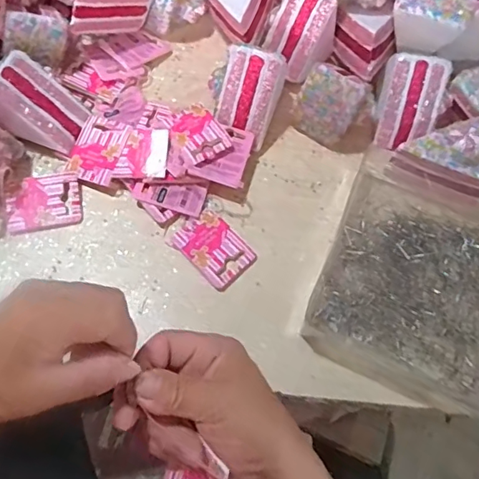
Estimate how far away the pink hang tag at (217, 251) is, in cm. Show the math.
Opposite edges: (184, 220), (239, 277)
Actual span ~ 6.6 cm
Span in pixels = sqrt((239 - 184)**2 + (277 - 220)**2) = 79 px
Focal length ~ 500 px
Depth = focal length * actual span / span in pixels = 500 * 6.6 / 79 = 41.8 cm
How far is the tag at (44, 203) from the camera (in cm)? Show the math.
Opposite edges: (5, 203), (82, 203)
Actual span ~ 6.6 cm
Span in pixels = 82 - 5 = 77 px
Depth = focal length * actual span / span in pixels = 500 * 6.6 / 77 = 42.9 cm
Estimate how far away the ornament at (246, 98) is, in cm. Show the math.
Opposite edges: (278, 54), (254, 151)
Actual span ~ 9.2 cm
Span in pixels = sqrt((278 - 254)**2 + (151 - 54)**2) = 100 px
Depth = focal length * actual span / span in pixels = 500 * 9.2 / 100 = 46.0 cm
